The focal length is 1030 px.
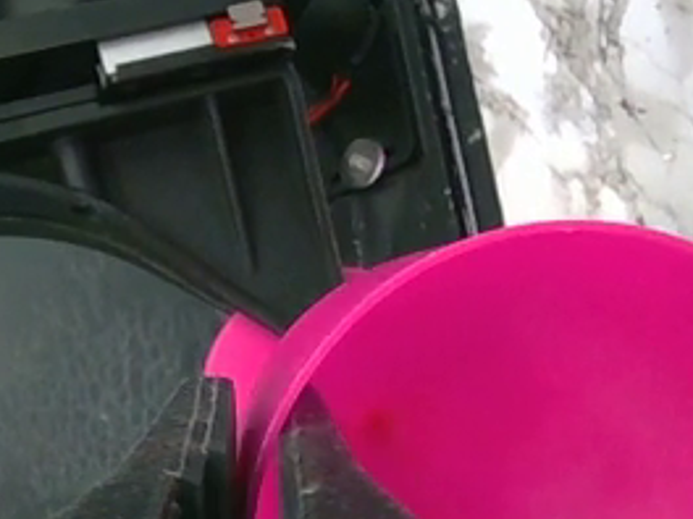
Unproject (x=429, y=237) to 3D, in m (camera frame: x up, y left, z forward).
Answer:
(0.012, -0.043, 0.550)

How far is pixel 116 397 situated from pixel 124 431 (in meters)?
0.025

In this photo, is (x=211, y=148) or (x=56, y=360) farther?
(x=56, y=360)

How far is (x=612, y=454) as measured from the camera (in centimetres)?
15.0

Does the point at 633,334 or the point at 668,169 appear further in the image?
the point at 668,169

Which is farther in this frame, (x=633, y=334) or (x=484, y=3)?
(x=484, y=3)

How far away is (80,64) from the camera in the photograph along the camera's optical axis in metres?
0.261

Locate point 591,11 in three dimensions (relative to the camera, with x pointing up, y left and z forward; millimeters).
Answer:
(124, -122, 520)

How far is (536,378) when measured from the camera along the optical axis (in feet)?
0.491

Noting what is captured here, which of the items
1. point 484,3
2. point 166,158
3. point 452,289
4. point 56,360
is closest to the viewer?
point 452,289

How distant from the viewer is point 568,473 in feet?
0.506

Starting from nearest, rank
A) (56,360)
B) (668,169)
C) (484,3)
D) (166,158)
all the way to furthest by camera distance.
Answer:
(166,158), (668,169), (484,3), (56,360)

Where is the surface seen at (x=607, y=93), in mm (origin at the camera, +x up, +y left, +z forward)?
(80, -126, 503)

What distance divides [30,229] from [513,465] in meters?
0.175

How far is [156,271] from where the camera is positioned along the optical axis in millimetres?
284

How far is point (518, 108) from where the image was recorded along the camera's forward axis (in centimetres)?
53.3

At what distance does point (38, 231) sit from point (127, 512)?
20.8 cm

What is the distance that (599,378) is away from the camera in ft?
0.481

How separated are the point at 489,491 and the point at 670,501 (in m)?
0.027

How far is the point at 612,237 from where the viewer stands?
0.419 ft

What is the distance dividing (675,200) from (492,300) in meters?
0.351

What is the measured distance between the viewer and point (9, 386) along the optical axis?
0.757 meters

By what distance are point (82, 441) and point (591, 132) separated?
394 mm
